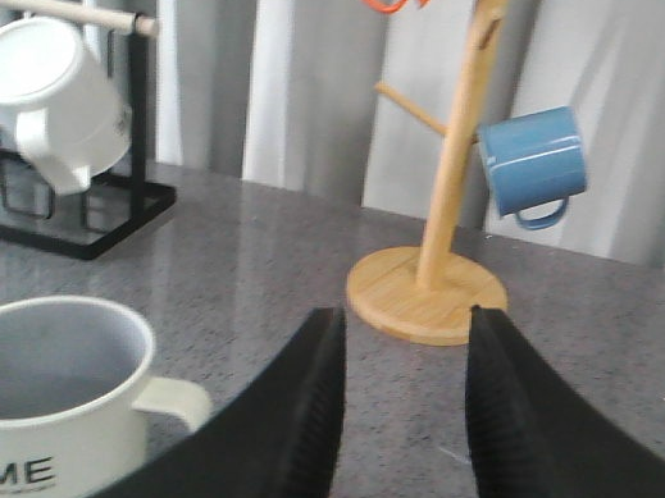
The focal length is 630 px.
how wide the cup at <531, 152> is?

about 68mm

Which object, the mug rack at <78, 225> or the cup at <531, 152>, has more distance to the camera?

the mug rack

